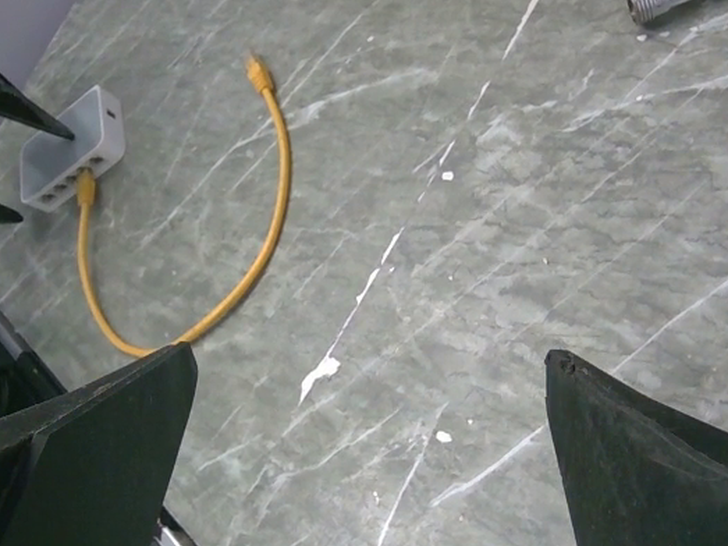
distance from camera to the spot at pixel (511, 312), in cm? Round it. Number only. 30
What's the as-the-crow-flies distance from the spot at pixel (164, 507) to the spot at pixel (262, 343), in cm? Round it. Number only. 12
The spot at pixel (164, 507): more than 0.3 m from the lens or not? yep
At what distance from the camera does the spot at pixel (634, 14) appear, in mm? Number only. 297
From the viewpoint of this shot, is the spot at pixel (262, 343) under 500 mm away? yep
